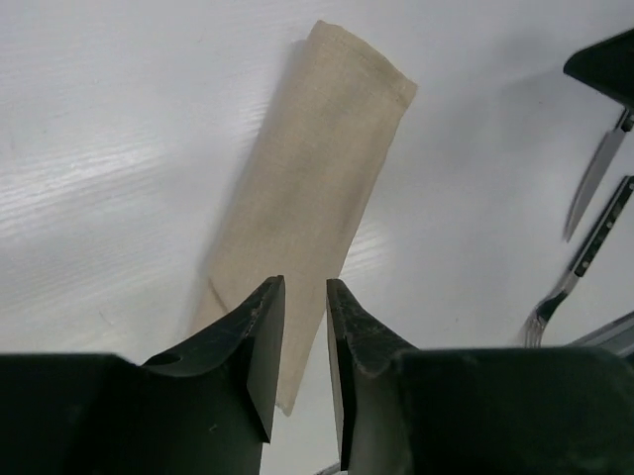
Query: Vertical direction only, in the image: which way is the dark handle at <606, 222> from the knife at <612, 139>, up or down?
Result: Down
Query: Judging by the picture, is the knife at <612, 139> right of the gripper or left of it?
Result: Right
Query: Is the dark handle at <606, 222> on the left-hand side of the gripper?
Result: No
